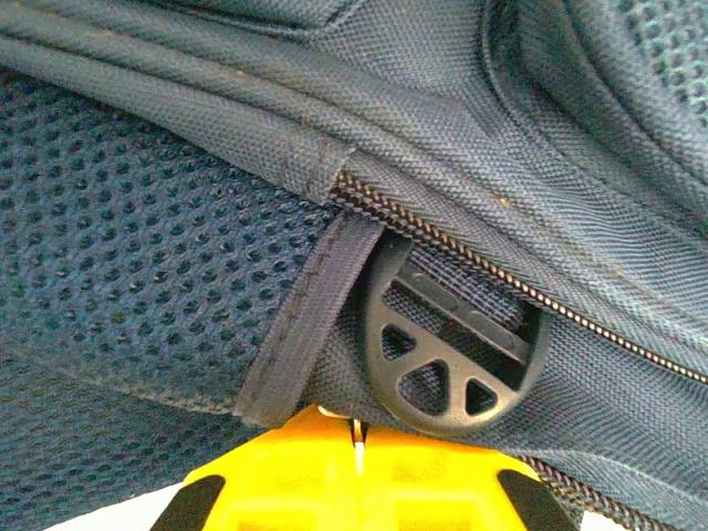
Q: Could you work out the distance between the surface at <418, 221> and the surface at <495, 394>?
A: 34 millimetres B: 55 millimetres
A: A
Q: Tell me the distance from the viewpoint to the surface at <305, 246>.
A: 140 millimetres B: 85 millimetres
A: B
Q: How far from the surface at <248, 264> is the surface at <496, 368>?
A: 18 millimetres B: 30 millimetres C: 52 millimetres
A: C
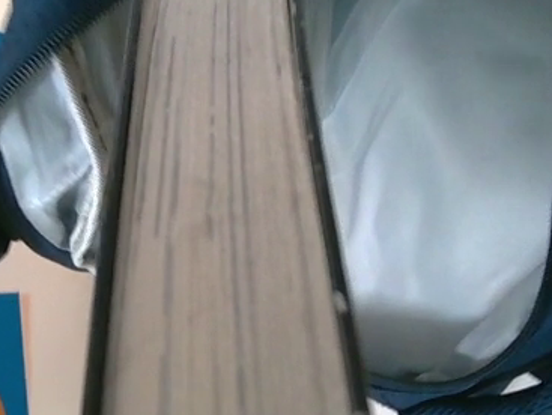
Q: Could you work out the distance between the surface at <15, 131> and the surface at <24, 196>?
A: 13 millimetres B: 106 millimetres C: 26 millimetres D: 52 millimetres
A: C
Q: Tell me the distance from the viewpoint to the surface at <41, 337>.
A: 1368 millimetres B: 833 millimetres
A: B
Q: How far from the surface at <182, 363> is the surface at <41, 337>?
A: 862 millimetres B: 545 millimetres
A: A
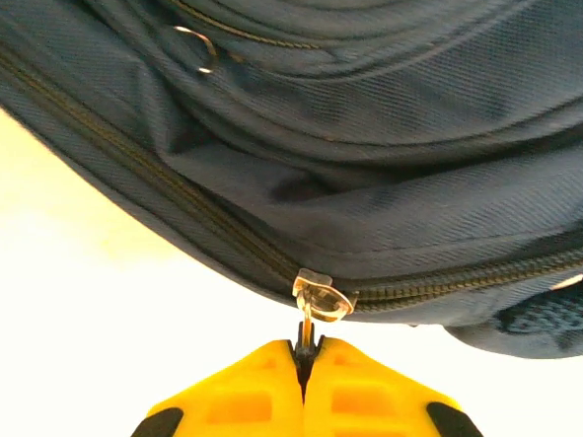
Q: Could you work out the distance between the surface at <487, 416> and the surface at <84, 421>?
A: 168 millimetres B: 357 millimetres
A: A
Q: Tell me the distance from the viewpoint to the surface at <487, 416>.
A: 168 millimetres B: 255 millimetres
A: A
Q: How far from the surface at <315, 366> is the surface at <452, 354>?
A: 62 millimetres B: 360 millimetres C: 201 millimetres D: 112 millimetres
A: D
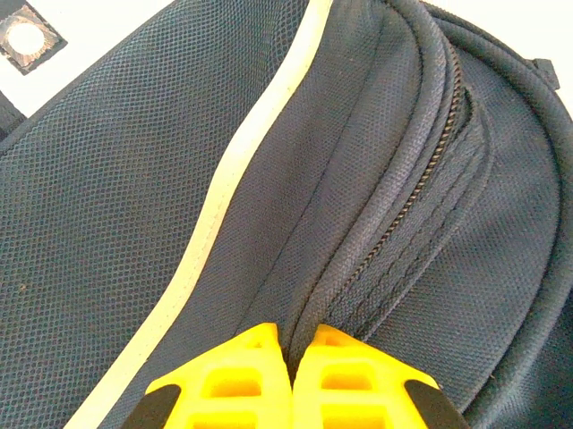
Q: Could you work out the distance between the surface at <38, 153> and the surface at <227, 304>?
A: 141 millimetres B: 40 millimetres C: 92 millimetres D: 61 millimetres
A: C
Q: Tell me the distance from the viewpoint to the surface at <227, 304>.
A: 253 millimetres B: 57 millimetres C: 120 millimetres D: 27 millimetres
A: C
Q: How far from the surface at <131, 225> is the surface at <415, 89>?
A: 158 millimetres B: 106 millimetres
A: B
